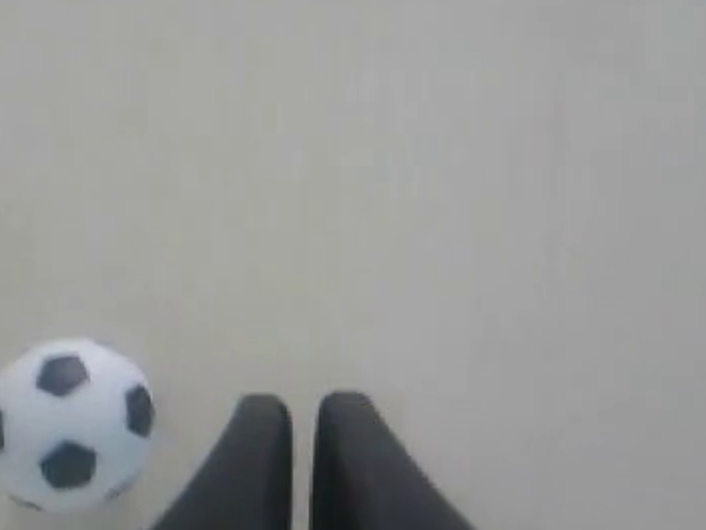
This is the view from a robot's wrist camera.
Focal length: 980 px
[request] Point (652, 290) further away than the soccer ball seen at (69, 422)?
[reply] Yes
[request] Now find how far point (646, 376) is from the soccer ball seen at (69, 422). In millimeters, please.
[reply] 123
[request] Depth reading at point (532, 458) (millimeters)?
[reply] 218
